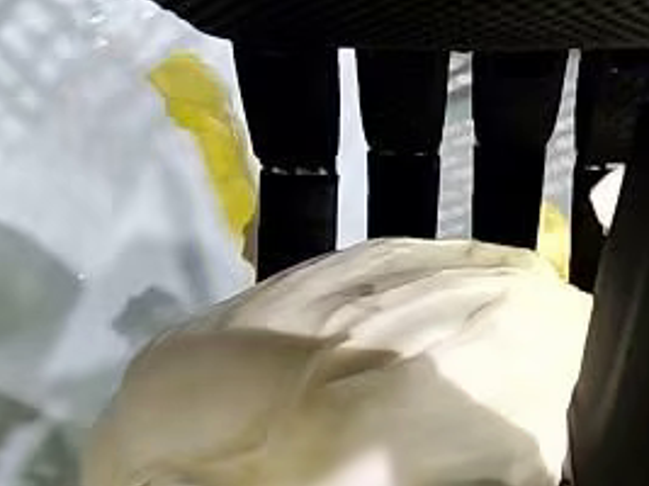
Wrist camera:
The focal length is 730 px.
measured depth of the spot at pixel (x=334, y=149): 15.9 centimetres
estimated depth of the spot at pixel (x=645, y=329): 5.8 centimetres
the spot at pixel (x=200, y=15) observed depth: 8.7 centimetres
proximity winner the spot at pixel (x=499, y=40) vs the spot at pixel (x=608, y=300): the spot at pixel (x=608, y=300)
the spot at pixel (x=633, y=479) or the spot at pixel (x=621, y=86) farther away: the spot at pixel (x=621, y=86)
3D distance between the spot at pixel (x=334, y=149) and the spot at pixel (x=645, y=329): 10.7 centimetres
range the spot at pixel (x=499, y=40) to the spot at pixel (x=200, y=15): 3.5 centimetres
